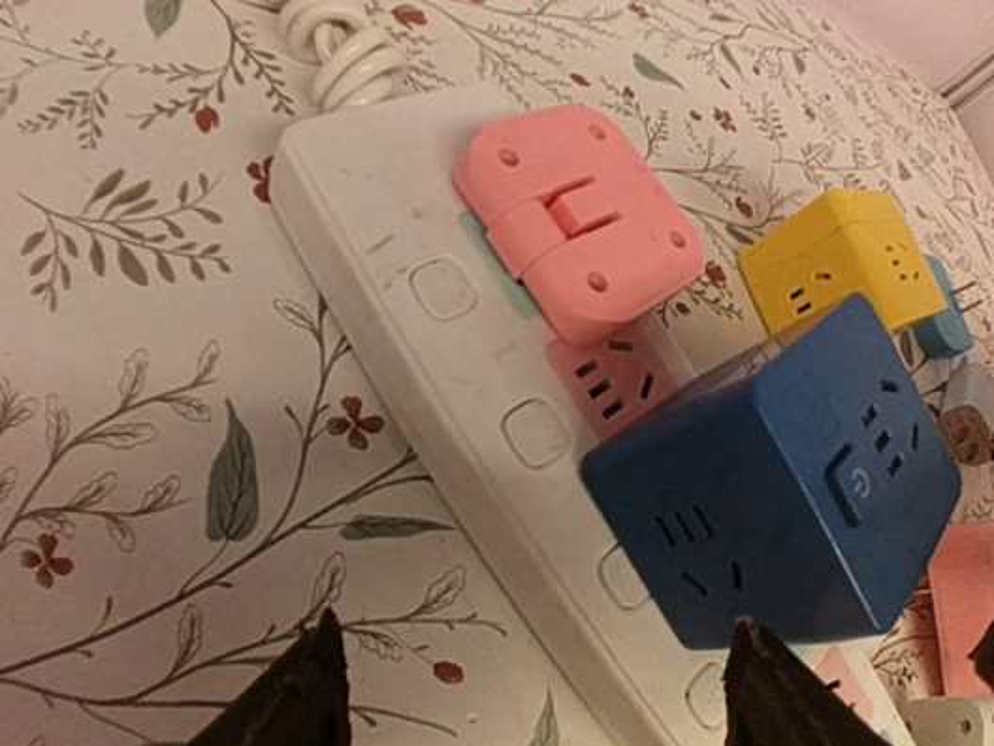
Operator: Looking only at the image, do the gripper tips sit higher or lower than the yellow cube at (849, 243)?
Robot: Lower
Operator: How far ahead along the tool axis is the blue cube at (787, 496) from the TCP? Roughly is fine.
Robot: 0.02 metres
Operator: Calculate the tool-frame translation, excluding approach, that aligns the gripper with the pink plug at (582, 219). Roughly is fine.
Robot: Right by 0.01 metres / up by 0.04 metres
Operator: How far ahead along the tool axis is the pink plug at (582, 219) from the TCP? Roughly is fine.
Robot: 0.10 metres
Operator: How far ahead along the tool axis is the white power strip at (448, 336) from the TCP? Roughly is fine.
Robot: 0.07 metres
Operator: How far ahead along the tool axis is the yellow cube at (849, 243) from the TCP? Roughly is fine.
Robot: 0.15 metres
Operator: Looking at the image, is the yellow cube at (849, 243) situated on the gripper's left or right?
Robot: Right
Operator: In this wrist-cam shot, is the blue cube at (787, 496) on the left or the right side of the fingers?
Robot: Right
